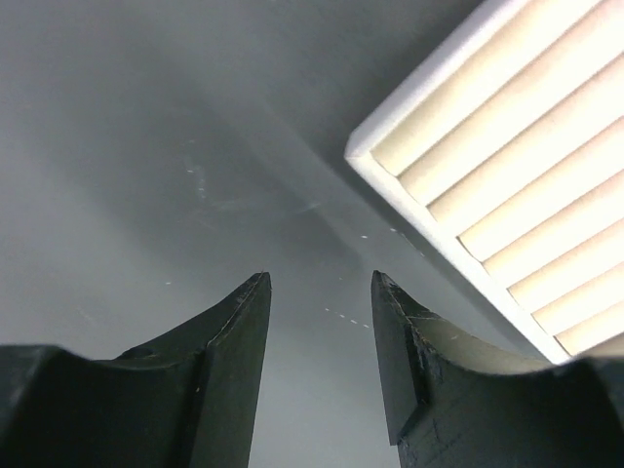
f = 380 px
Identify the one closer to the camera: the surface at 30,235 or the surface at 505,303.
In the comparison between the surface at 30,235 and the surface at 505,303, the closer to the camera is the surface at 505,303.
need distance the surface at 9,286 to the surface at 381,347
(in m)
The distance separating the surface at 9,286 and the surface at 381,347 is roughly 0.201 m.
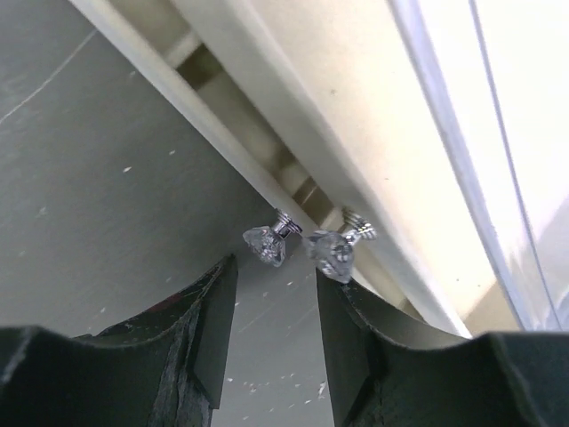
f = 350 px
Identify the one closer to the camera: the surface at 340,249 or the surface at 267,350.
In the comparison between the surface at 340,249 and the surface at 267,350, the closer to the camera is the surface at 340,249.
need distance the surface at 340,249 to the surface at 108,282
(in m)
The distance separating the surface at 340,249 and the surface at 108,282 is roughly 0.087 m.
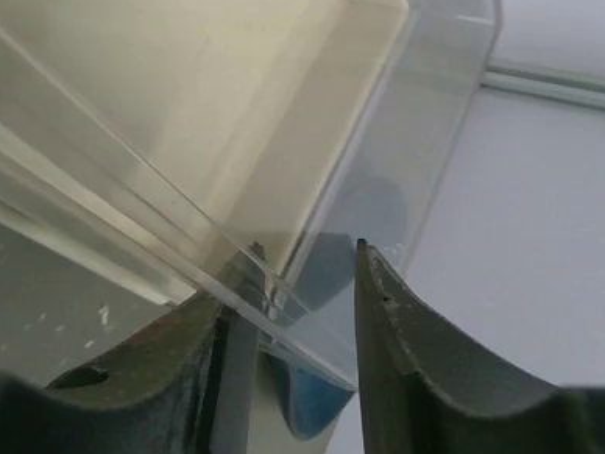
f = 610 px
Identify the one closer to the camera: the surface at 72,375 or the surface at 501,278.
In the comparison between the surface at 72,375 and the surface at 501,278, the closer to the camera is the surface at 72,375.
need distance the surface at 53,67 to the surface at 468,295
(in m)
The distance separating the surface at 53,67 and the surface at 468,295 is roughly 0.489 m.
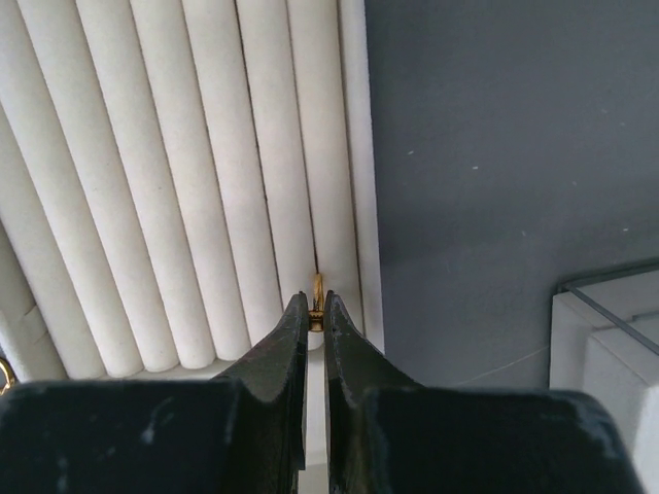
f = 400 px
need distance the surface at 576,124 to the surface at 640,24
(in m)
The distance separating the surface at 576,124 and the surface at 640,24 is roughly 0.038 m.
